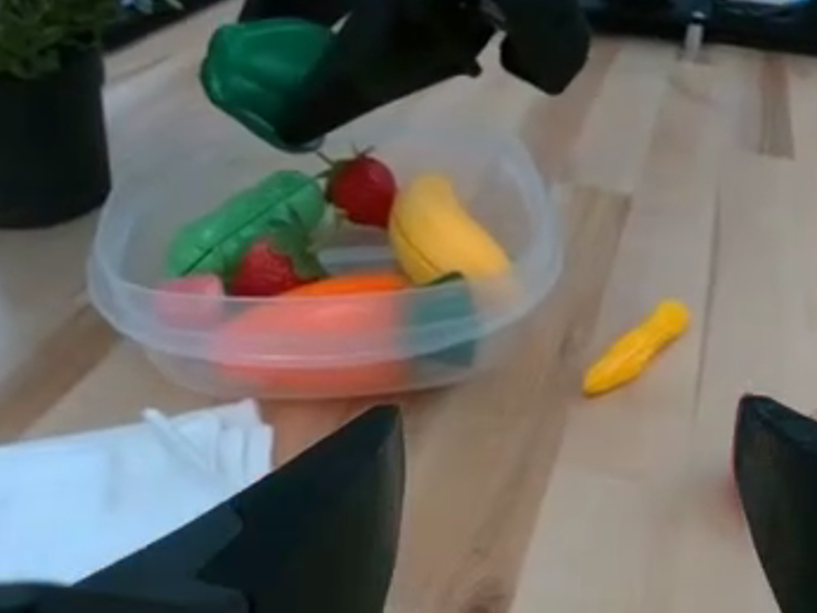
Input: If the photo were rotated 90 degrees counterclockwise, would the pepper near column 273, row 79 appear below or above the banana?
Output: Below.
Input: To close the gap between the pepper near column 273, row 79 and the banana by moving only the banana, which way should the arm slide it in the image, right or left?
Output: Left.
